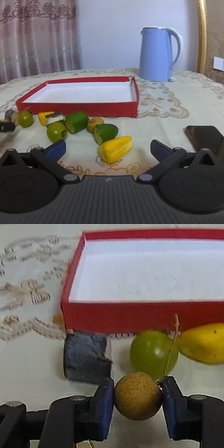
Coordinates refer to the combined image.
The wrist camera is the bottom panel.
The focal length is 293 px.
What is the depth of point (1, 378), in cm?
20.5
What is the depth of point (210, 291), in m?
0.32
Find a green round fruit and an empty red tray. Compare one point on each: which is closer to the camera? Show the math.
Green round fruit: pixel (153, 350), depth ≈ 19.8 cm
Empty red tray: pixel (210, 311), depth ≈ 24.1 cm
Compare the depths: 19.8 < 24.1
Closer to the camera: green round fruit
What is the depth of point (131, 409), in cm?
12.8
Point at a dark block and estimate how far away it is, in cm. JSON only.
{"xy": [86, 360], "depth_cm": 19.1}
